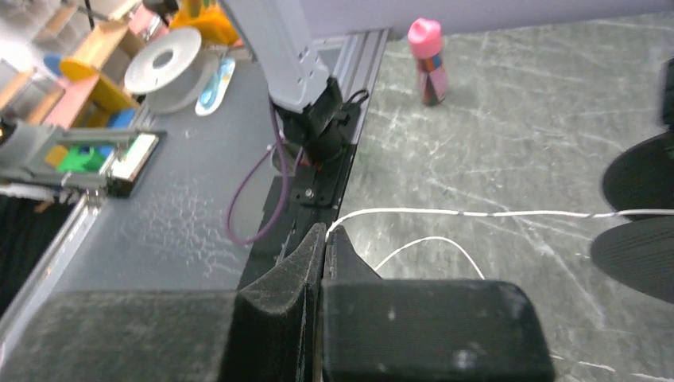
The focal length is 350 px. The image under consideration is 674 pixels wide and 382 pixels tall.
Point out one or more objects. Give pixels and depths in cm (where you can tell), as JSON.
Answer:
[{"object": "spool", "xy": [141, 71], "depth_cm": 76.6}, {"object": "white cable", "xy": [477, 214]}, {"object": "pink-capped bottle", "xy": [427, 60], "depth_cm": 47.9}]

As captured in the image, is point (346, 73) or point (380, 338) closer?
point (380, 338)

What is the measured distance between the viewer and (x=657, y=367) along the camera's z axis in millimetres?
312

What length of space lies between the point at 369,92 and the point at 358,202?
19.2 cm

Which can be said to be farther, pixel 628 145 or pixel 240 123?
pixel 240 123

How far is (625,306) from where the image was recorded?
0.34 m

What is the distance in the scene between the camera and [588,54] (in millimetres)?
507

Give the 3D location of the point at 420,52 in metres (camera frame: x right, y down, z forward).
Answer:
(0.106, -0.186, 0.470)

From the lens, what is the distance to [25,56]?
196.2cm

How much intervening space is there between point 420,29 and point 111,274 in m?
0.62

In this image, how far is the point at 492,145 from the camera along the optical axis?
480 mm

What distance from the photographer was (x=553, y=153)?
445 mm

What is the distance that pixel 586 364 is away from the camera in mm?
328

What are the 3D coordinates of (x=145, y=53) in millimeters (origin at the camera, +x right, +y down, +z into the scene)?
(-464, -317, 799)

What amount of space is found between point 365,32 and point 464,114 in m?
0.30

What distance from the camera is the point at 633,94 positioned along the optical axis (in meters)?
0.45

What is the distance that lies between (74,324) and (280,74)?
1.253 ft

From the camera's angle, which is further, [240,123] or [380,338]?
[240,123]
